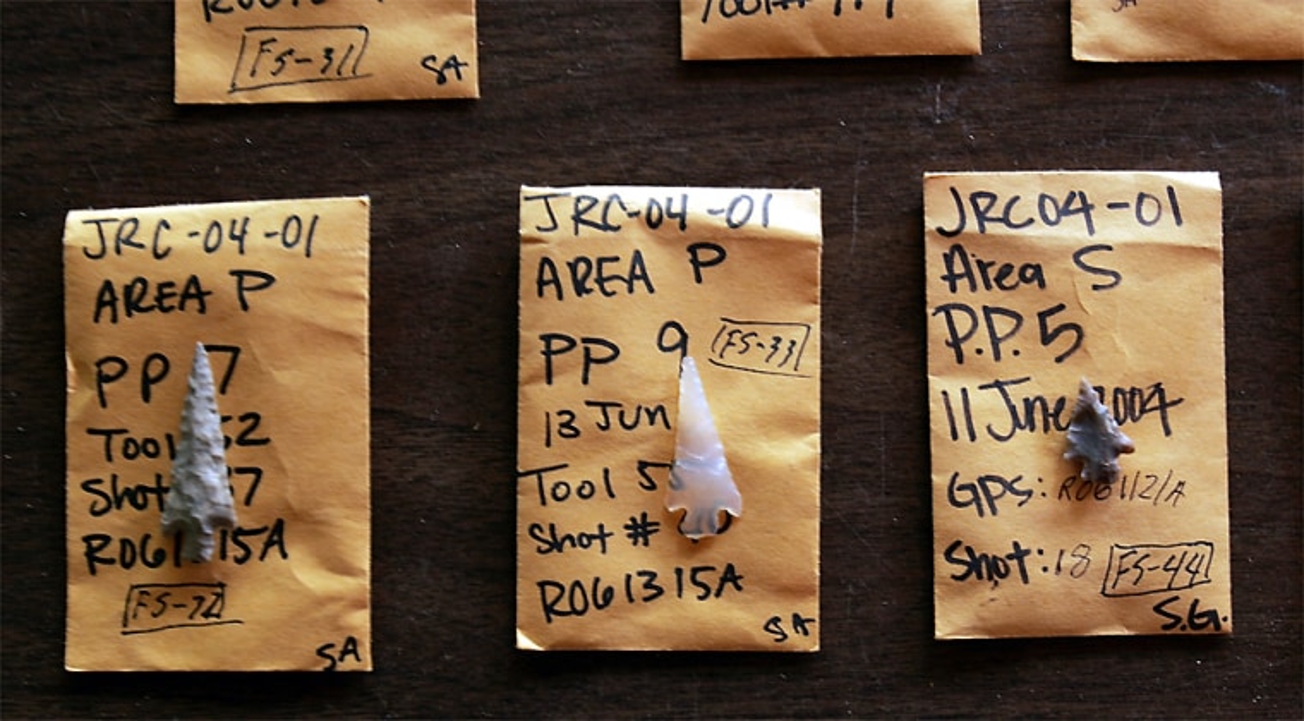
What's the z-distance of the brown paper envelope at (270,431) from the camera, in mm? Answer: 335 mm, roughly.
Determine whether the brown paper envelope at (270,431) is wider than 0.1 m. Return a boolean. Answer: False
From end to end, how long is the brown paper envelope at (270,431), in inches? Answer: Maybe 3.5 in.
